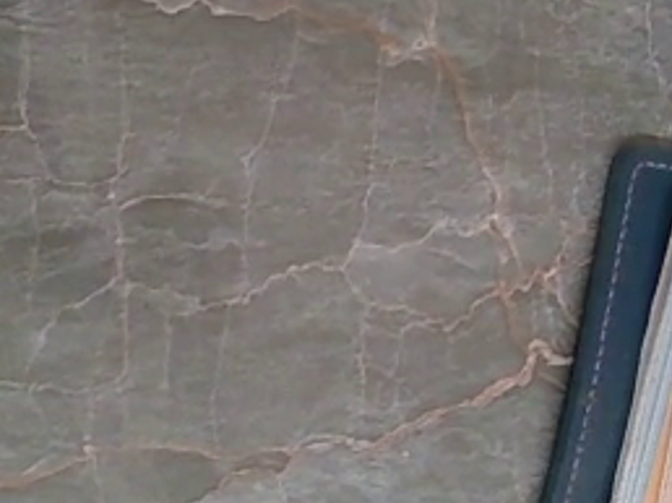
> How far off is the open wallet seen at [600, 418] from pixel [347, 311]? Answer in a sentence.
The estimated distance from the open wallet seen at [600, 418] to pixel [347, 311] is 2.3 inches.
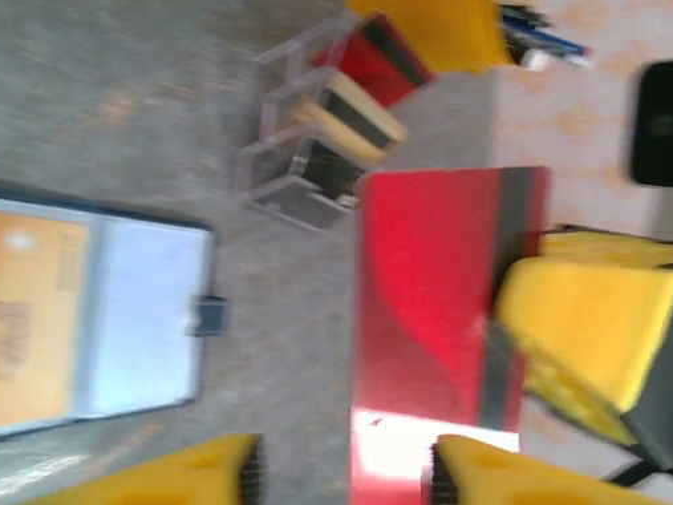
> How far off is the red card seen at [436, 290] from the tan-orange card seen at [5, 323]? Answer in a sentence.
The estimated distance from the red card seen at [436, 290] to the tan-orange card seen at [5, 323] is 7.2 inches.
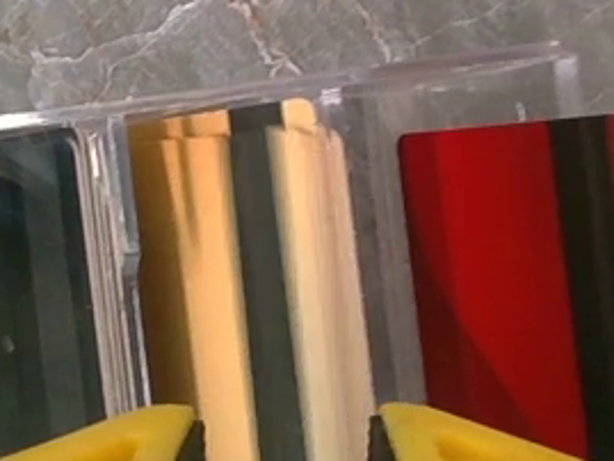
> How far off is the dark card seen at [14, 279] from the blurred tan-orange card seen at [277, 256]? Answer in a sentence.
The estimated distance from the dark card seen at [14, 279] to the blurred tan-orange card seen at [277, 256] is 1.7 inches.
